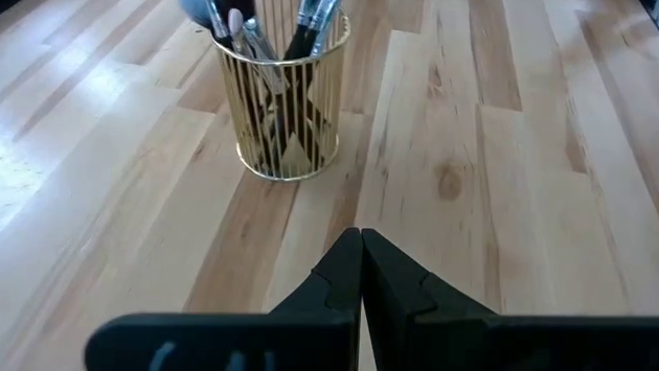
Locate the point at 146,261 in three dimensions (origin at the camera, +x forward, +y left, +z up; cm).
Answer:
(20.8, 11.2, -4.7)

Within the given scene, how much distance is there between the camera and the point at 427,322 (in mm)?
55

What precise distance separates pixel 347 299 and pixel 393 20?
38.7cm

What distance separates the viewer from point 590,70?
34.3 cm

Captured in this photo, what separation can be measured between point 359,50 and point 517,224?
0.22 m

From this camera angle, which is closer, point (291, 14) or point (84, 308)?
point (84, 308)

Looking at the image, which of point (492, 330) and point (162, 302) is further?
point (162, 302)

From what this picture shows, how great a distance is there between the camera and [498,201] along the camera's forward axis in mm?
245

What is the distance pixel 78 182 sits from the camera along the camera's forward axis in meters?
0.24

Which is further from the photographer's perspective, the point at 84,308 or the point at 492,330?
the point at 84,308

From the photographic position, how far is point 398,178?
0.832 ft

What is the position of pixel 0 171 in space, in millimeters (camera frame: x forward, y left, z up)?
(242, 234, 10)

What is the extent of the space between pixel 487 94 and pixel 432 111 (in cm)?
6.3

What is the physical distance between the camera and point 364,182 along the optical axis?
250 millimetres

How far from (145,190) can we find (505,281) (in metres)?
0.25

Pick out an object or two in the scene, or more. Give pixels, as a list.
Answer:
- gold wire cup [280,101]

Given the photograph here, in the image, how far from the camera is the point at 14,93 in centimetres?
28.8

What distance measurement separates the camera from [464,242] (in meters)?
0.22
